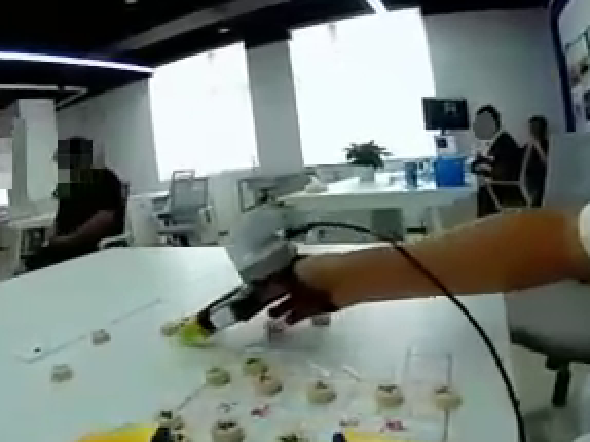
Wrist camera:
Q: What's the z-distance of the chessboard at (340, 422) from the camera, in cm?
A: 34.6 cm
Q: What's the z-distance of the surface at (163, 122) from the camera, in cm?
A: 573.7 cm
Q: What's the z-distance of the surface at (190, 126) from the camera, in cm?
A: 559.2 cm
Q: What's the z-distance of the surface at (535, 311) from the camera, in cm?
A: 106.1 cm
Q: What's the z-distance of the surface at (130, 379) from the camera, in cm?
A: 44.9 cm
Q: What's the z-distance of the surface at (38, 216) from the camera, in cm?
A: 417.0 cm
